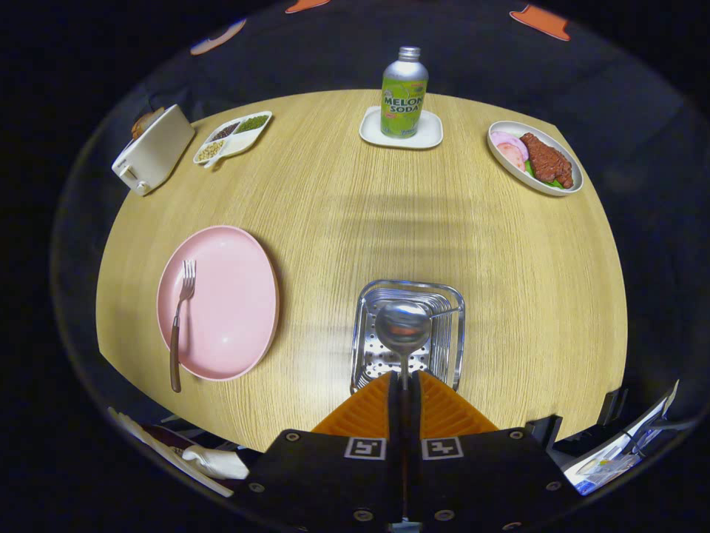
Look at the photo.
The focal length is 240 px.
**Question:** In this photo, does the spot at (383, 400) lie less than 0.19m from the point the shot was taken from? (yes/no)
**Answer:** Yes.

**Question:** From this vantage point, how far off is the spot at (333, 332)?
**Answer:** Roughly 25.1cm from the viewpoint.

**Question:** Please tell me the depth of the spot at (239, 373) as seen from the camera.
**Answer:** I'd estimate 21.9cm.

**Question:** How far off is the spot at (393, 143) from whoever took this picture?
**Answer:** About 32.6cm.

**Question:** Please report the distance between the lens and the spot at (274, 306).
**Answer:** Looks like 24.1cm.

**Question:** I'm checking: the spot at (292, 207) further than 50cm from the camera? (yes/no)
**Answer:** No.

